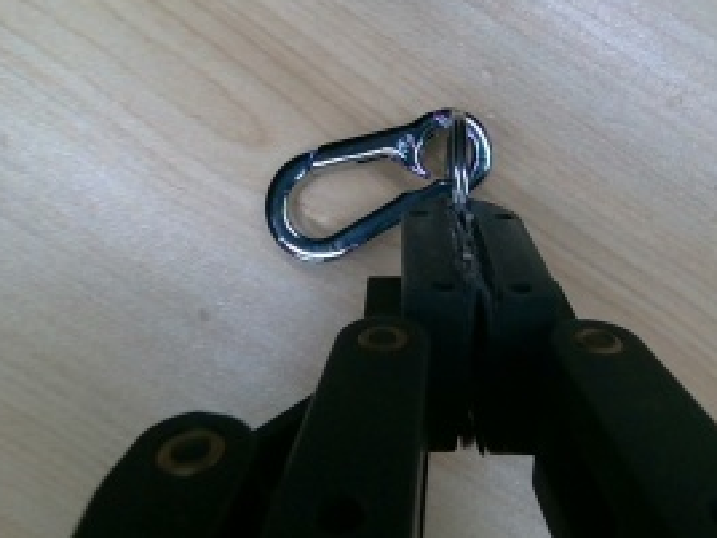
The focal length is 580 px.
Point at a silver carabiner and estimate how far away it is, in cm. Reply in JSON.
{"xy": [394, 143], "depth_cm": 12.4}
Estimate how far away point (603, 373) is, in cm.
6.7
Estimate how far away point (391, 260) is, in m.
0.128
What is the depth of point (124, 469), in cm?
5.5
